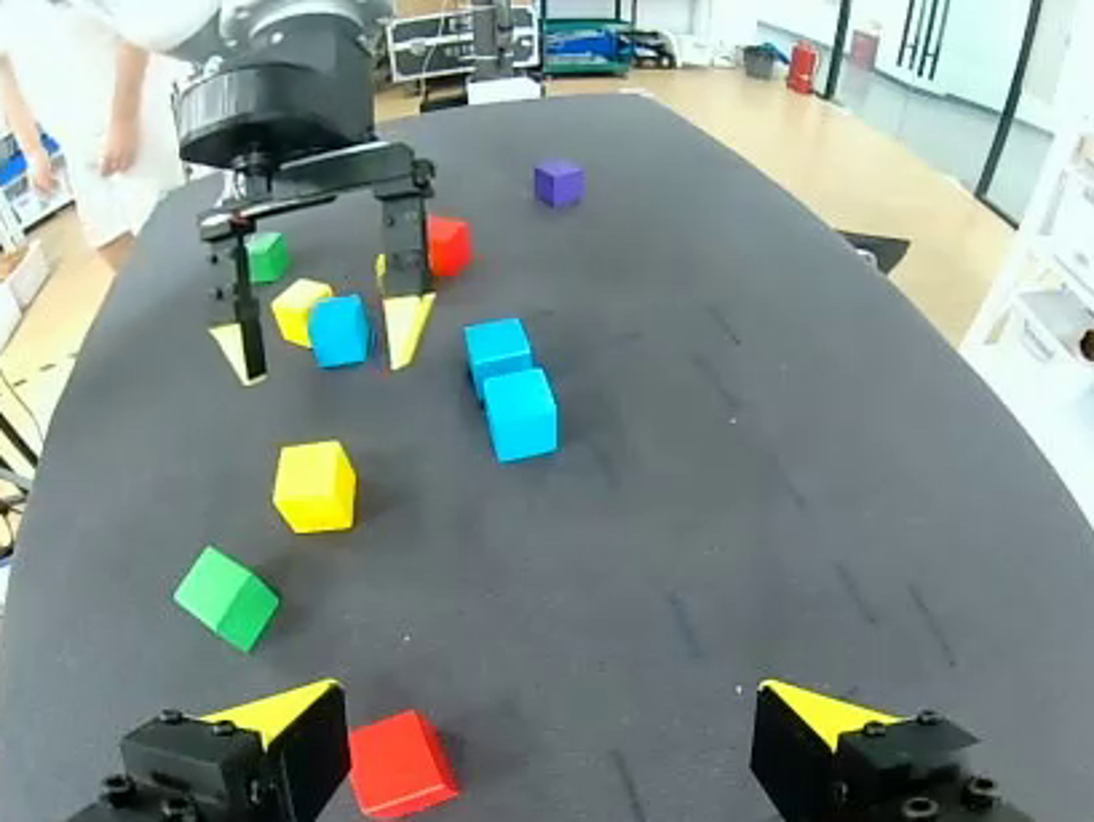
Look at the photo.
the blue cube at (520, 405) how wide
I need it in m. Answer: 0.032m
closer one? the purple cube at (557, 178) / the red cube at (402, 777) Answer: The red cube
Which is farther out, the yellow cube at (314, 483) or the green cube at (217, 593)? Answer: The yellow cube
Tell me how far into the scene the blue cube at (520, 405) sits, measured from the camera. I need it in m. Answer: 0.257m
